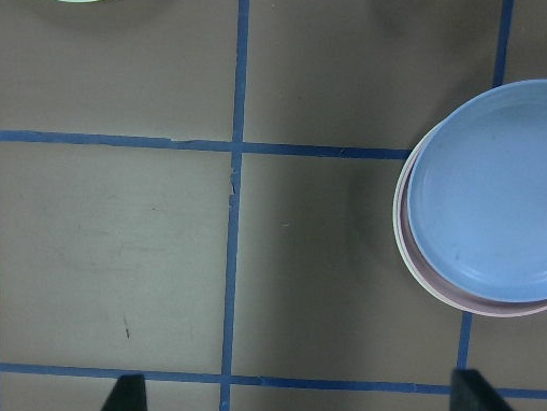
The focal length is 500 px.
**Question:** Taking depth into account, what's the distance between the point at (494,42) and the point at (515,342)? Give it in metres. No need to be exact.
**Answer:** 0.30 meters

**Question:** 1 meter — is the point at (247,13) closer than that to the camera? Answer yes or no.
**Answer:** yes

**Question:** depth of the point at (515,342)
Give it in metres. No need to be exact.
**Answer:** 0.52 meters

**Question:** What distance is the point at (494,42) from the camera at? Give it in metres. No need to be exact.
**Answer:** 0.47 meters

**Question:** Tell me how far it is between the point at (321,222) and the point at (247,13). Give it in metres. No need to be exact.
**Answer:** 0.21 meters

